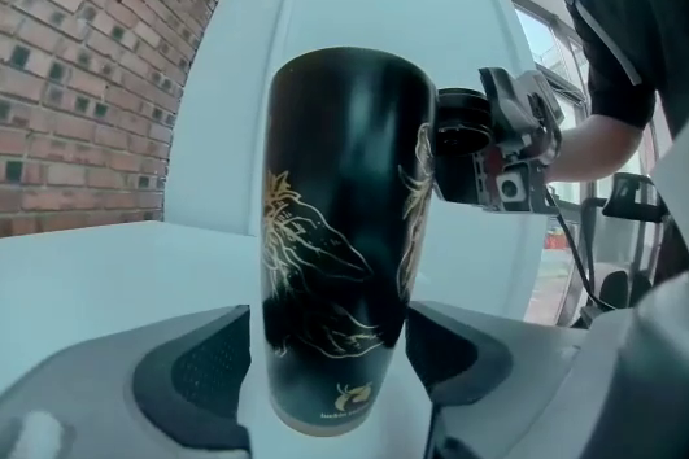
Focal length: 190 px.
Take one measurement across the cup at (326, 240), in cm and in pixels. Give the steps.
True size ~ 7.2 cm
Edge pixels: (263, 238), (421, 245)
Size in pixels = sqrt((421 - 263)**2 + (245 - 238)**2) = 158 px
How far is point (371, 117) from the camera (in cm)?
6.6
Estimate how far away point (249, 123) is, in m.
0.577
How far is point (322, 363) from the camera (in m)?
0.082
